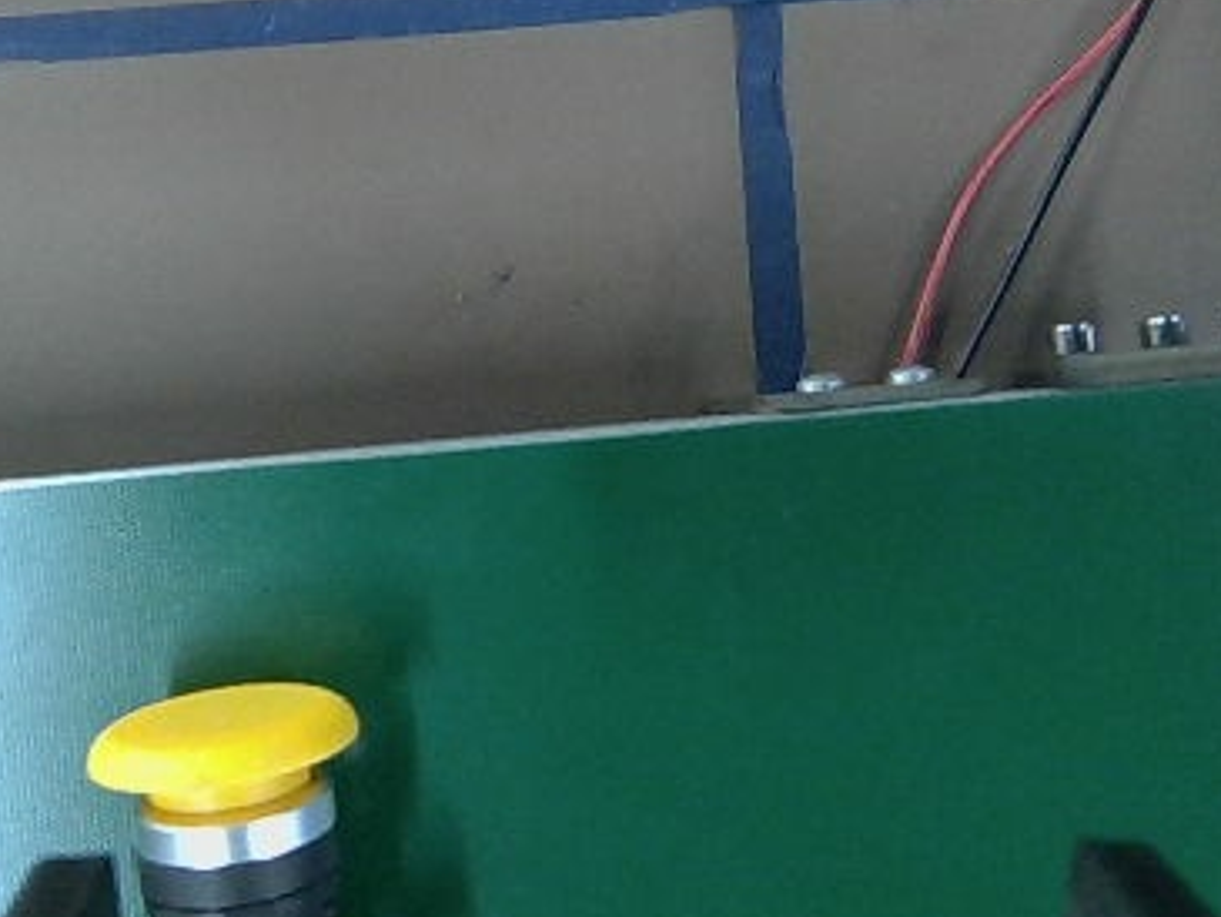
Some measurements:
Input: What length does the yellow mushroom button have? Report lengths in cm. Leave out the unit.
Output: 4.0
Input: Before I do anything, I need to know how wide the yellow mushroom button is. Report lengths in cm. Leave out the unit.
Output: 1.9
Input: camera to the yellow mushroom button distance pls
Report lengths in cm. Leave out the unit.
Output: 22.9
